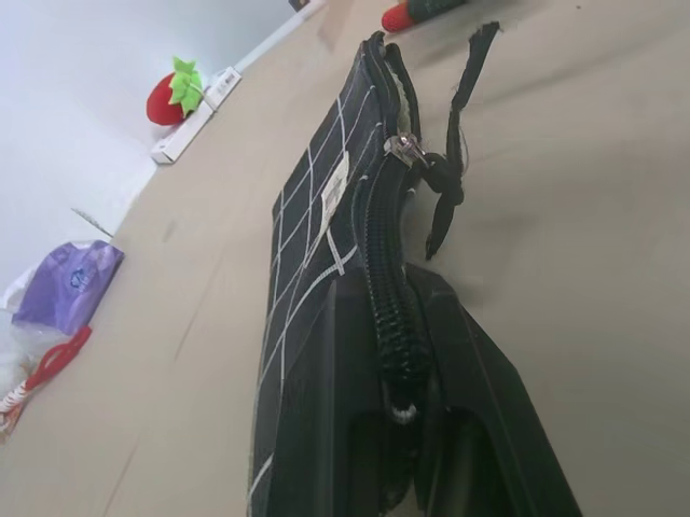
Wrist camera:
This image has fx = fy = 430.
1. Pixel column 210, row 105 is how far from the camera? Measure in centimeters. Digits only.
69.0
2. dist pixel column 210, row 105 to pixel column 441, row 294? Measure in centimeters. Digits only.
70.9
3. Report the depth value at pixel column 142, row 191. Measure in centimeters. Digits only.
71.6
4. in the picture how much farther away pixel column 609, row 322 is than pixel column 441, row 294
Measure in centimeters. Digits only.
3.5
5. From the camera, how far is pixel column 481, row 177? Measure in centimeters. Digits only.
17.3
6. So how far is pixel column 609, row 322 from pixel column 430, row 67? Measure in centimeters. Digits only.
21.0
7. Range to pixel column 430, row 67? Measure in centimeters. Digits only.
26.6
